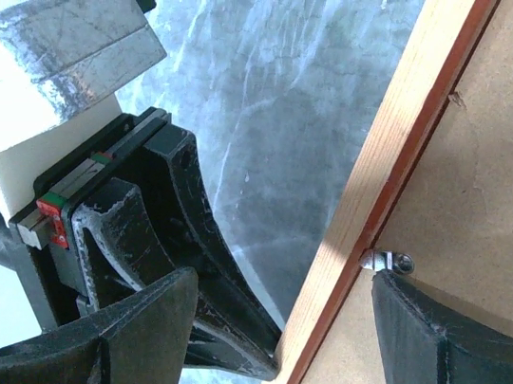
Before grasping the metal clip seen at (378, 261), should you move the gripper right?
yes
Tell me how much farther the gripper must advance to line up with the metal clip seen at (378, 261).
0.006 metres along the approach axis.
